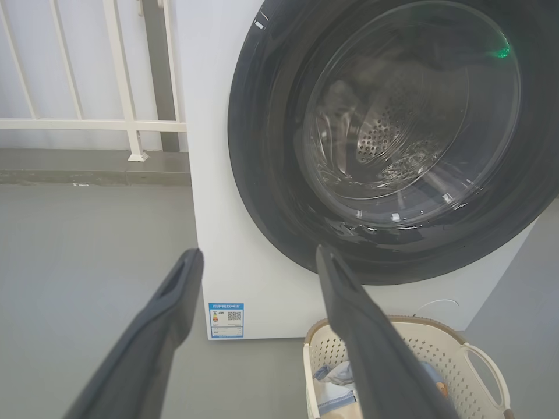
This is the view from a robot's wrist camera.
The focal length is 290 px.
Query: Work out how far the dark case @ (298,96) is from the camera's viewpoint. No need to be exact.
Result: no dark case in view
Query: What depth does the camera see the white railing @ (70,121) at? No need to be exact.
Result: 91 cm
